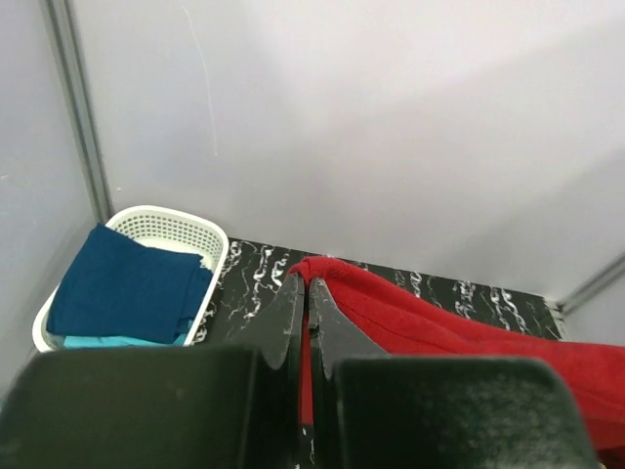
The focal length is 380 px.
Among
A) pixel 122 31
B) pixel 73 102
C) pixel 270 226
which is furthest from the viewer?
pixel 270 226

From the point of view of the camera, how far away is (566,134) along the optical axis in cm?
67.0

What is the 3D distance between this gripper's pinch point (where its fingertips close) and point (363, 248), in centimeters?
77.7

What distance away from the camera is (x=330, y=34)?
0.566 metres

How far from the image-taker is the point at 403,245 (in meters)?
0.902

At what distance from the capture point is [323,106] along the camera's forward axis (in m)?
0.651

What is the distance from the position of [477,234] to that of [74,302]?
811 millimetres

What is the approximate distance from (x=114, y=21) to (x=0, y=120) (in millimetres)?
216

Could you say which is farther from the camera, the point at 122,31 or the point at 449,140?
the point at 449,140

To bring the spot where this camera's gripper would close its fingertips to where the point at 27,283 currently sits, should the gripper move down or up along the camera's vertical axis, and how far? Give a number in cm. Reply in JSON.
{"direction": "down", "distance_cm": 5.6}

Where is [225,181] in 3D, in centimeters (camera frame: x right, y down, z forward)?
(-18.2, -11.6, 77.9)

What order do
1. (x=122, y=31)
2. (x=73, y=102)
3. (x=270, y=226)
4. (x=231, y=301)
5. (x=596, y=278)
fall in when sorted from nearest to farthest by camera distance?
(x=122, y=31) → (x=73, y=102) → (x=231, y=301) → (x=270, y=226) → (x=596, y=278)

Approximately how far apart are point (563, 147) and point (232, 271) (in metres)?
0.697

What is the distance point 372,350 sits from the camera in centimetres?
8.0

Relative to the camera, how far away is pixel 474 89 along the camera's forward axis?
0.617 meters

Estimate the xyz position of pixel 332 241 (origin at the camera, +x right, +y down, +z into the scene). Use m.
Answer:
(0.044, 0.009, 0.904)

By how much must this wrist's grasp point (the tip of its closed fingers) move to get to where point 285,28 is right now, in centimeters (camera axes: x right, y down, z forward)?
(-4.0, -33.0, 41.2)

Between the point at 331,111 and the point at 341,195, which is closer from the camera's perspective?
the point at 331,111

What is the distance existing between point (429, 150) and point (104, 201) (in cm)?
67.7

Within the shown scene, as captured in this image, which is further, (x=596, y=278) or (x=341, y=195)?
(x=596, y=278)

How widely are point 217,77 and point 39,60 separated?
248mm

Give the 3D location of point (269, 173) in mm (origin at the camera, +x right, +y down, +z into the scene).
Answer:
(-90, -129, 760)

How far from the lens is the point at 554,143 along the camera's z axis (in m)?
0.684

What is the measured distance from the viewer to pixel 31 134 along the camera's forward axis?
1.816 ft

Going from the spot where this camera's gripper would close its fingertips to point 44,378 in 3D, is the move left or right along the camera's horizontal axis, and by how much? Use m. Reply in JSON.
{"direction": "left", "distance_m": 0.021}

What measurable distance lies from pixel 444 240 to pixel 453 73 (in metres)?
0.399

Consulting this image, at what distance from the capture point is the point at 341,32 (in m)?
0.563
